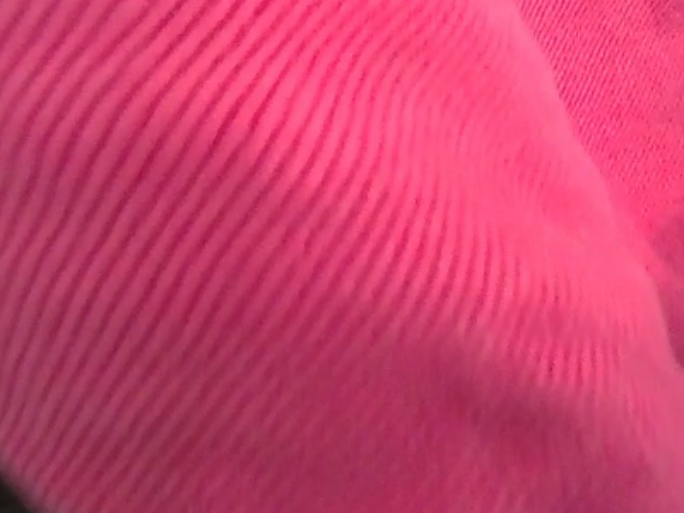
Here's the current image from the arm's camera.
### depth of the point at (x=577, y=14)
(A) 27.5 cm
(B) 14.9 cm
B

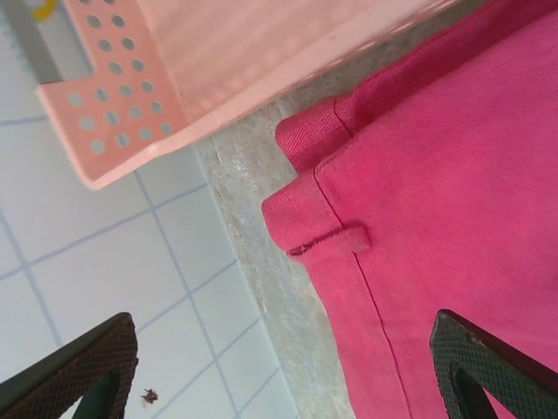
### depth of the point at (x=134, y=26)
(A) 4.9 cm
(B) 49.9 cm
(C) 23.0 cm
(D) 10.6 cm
C

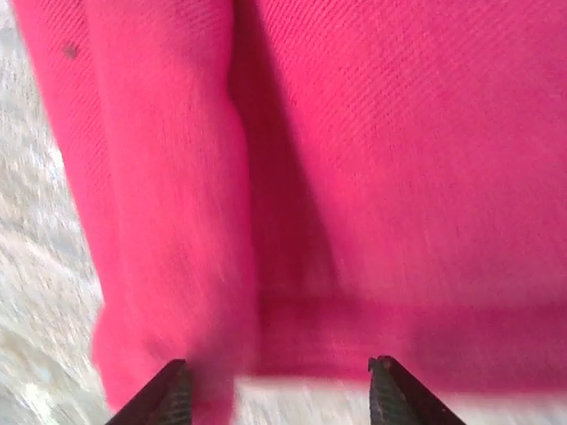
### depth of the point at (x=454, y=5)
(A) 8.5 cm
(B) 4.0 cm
A

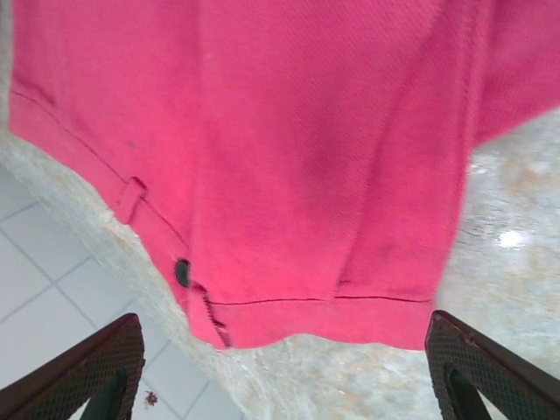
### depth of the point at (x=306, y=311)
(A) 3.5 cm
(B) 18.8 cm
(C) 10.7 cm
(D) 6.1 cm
B

